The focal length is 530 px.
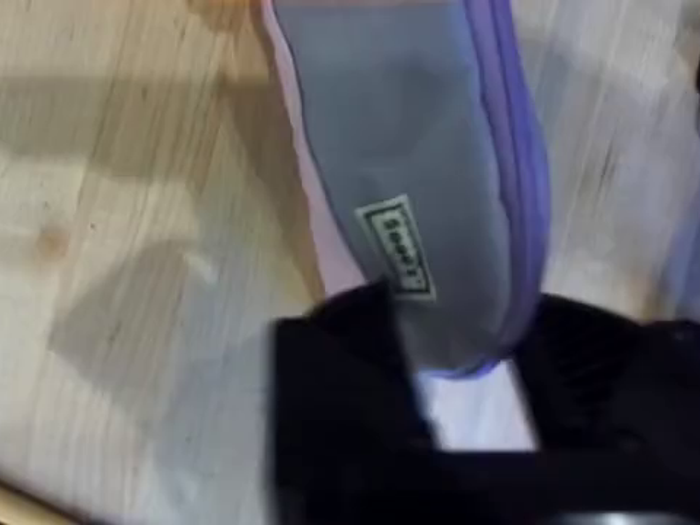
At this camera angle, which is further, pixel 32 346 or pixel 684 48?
pixel 684 48

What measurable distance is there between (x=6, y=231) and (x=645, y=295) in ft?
1.044

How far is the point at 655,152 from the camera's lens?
0.301 m

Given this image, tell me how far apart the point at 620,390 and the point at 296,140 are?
153 mm

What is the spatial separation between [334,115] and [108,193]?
0.093m

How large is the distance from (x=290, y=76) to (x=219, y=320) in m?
0.107

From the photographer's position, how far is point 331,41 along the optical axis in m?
0.187

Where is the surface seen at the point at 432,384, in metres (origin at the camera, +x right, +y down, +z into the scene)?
(0.041, 0.060, 0.265)

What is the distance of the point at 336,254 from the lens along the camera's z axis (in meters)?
0.231

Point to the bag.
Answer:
[420,174]

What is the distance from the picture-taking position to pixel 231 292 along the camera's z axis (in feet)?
0.737

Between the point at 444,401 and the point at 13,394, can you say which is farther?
the point at 444,401

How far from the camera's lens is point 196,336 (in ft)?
0.725

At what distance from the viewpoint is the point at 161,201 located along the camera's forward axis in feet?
0.691

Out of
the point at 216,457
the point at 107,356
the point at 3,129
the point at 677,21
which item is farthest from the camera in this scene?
the point at 677,21

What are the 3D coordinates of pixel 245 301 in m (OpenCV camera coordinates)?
(-0.045, 0.017, 0.227)

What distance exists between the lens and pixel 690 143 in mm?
310

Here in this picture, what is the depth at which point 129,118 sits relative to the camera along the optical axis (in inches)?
8.01
